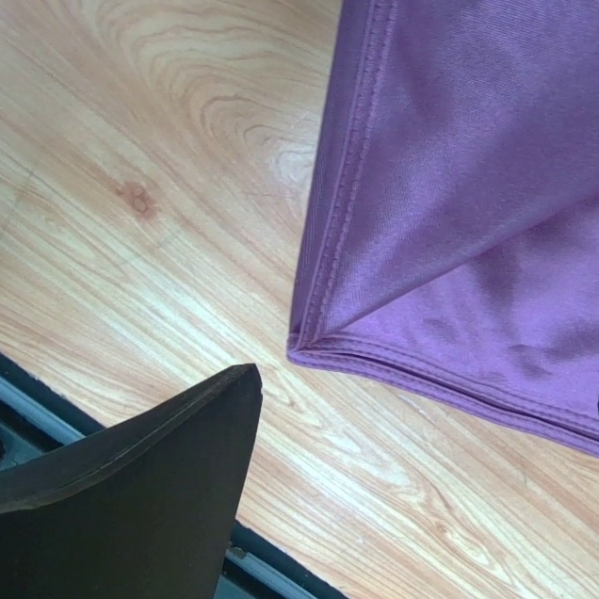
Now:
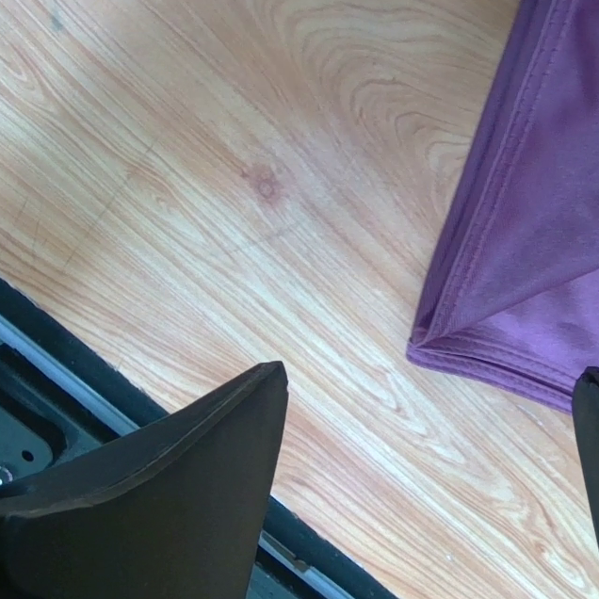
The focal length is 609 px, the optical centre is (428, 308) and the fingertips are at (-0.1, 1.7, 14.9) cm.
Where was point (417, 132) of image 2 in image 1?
[265, 143]
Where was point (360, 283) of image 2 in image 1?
[238, 288]
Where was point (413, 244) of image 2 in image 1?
[279, 249]
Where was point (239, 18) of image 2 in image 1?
[89, 46]
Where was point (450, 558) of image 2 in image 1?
[362, 541]
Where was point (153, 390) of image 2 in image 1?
[73, 395]
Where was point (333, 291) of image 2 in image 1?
[216, 296]
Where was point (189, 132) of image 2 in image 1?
[64, 155]
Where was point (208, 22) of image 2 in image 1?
[62, 51]
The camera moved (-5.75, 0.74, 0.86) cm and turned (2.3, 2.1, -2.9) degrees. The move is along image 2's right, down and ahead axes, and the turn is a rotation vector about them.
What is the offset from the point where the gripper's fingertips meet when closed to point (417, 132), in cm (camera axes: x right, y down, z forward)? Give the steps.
Same point in image 1: (265, 143)
Lens distortion: small
Without the rotation = (265, 143) rotated by (-2.3, -2.1, 2.9) degrees = (251, 159)
Parallax in x = 251 - 417 = -166 px
Pixels from centre = 251 - 428 = -177 px
Depth = (focal length × move right - pixels from centre × move ahead) / parallax = (609 × (-5.75) - (-177) × 0.86) / (-166) = (-3501.75 - (-152.22)) / (-166) = -3349.53 / (-166) = 20.2 cm
Right of the camera = (x - centre x) × depth / focal length = (417 - 428) × 20.2 / 609 = -0.4 cm
Down from the camera = (y - centre y) × depth / focal length = (132 - 308) × 20.2 / 609 = -5.8 cm
Offset = (right, down, depth) - fingertips = (-0.4, -5.8, 20.2) - (-0.1, 1.7, 14.9) = (-0.3, -7.5, 5.3) cm
Between the fingers? no
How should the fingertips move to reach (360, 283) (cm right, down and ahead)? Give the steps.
Same point in image 1: (238, 288)
Lens distortion: small
Without the rotation = (238, 288) rotated by (-2.3, -2.1, 2.9) degrees = (214, 302)
Parallax in x = 214 - 360 = -146 px
Pixels from centre = 214 - 428 = -214 px
Depth = (focal length × move right - pixels from centre × move ahead) / parallax = (609 × (-5.75) - (-214) × 0.86) / (-146) = (-3501.75 - (-184.04)) / (-146) = -3317.71 / (-146) = 22.7 cm
Right of the camera = (x - centre x) × depth / focal length = (360 - 428) × 22.7 / 609 = -2.5 cm
Down from the camera = (y - centre y) × depth / focal length = (283 - 308) × 22.7 / 609 = -0.9 cm
Offset = (right, down, depth) - fingertips = (-2.5, -0.9, 22.7) - (-0.1, 1.7, 14.9) = (-2.4, -2.6, 7.8) cm
Between the fingers? no
